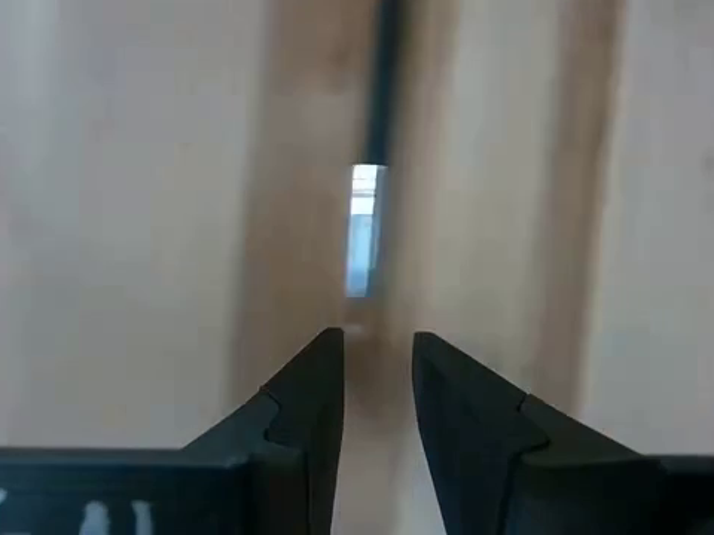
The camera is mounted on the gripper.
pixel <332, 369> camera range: 8cm.
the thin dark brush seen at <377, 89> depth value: 11cm.
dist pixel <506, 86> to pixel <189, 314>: 9cm.
